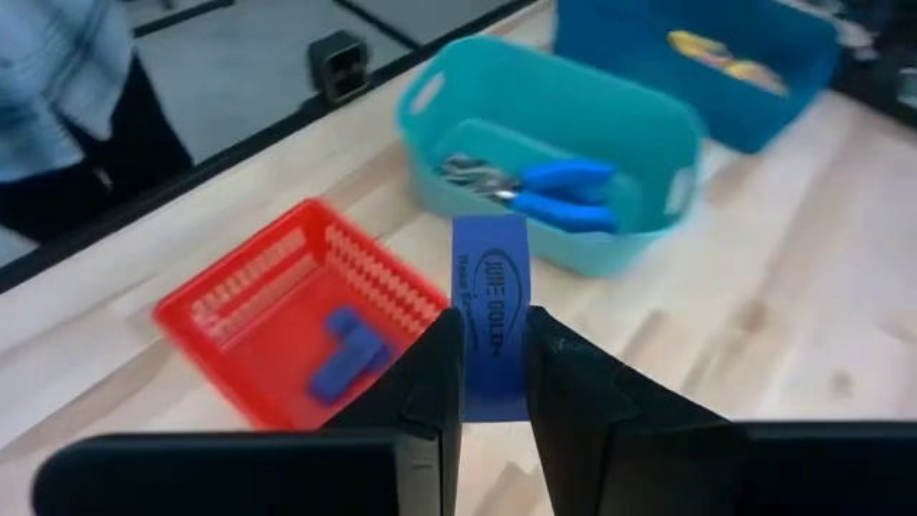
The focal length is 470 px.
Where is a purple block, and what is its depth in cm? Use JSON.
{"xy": [490, 333], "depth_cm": 10.7}
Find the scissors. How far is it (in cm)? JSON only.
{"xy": [552, 189], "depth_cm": 35.2}
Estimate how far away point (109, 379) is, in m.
0.275
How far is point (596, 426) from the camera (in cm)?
6.6
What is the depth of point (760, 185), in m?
0.430
